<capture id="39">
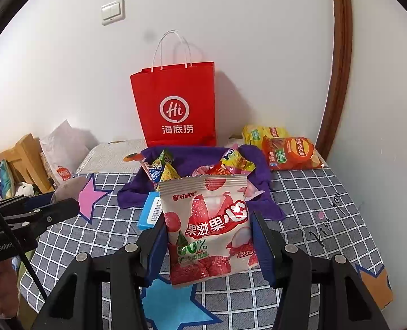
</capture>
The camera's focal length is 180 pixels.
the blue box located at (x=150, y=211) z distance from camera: 321 millimetres
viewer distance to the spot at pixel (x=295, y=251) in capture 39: 68 millimetres
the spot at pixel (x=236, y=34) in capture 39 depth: 429 millimetres
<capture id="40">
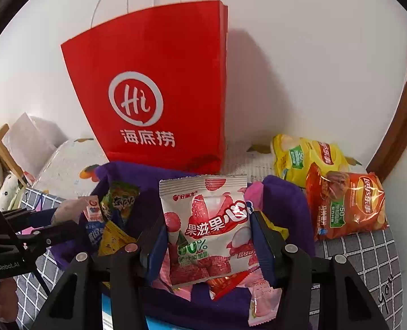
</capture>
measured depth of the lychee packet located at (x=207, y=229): 101 millimetres
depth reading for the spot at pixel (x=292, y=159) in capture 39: 460 millimetres
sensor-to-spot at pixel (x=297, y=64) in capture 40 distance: 243 millimetres
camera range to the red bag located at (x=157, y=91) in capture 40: 193 millimetres
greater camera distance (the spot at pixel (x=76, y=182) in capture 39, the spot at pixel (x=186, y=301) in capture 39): The spot at pixel (x=186, y=301) in capture 39
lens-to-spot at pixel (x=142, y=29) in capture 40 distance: 136 millimetres
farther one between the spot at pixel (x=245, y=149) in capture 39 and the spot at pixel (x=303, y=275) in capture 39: The spot at pixel (x=245, y=149) in capture 39
